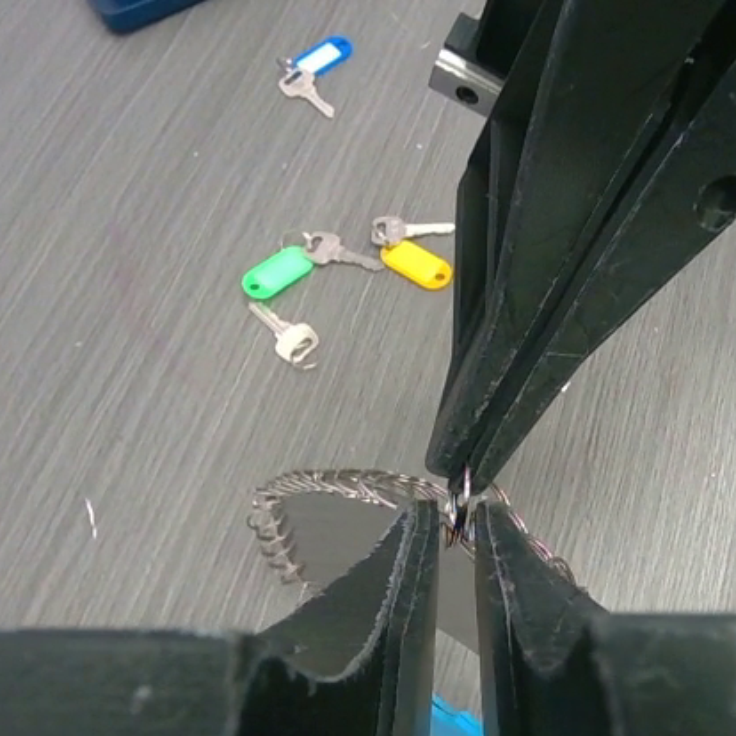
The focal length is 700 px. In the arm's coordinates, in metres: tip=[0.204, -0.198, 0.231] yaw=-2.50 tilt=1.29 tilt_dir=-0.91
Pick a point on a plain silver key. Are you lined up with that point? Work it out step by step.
Plain silver key: pixel (390, 230)
Going straight down, the gripper lands at: (483, 639)
Offset right in the picture ~ -0.054 m
Offset up in the picture ~ 0.246 m
Picture right, in the arm's axes = (cos(yaw), sin(yaw)) = (cos(-2.50), sin(-2.50)) = (-0.801, -0.598)
Picture up, in the arm's axes = (-sin(yaw), cos(yaw)) = (0.598, -0.801)
Move = offset right * picture right + offset up * picture up = -0.054 * (-0.801, -0.598) + 0.246 * (0.598, -0.801) = (0.190, -0.165) m
New position = tip + move = (0.204, -0.198) + (0.190, -0.165) = (0.394, -0.363) m
Distance to move = sqrt(0.190**2 + (-0.165)**2) = 0.252 m
Lined up (within 0.02 m)? 0.252 >= 0.02, so no
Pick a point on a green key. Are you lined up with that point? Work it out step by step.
Green key: pixel (287, 267)
Going straight down, the gripper lands at: (483, 639)
Offset right in the picture ~ -0.117 m
Offset up in the picture ~ 0.219 m
Picture right, in the arm's axes = (cos(yaw), sin(yaw)) = (cos(-2.50), sin(-2.50)) = (-0.801, -0.598)
Picture up, in the arm's axes = (-sin(yaw), cos(yaw)) = (0.598, -0.801)
Move = offset right * picture right + offset up * picture up = -0.117 * (-0.801, -0.598) + 0.219 * (0.598, -0.801) = (0.225, -0.105) m
New position = tip + move = (0.204, -0.198) + (0.225, -0.105) = (0.429, -0.303) m
Distance to move = sqrt(0.225**2 + (-0.105)**2) = 0.248 m
Lined up (within 0.02 m)? 0.248 >= 0.02, so no
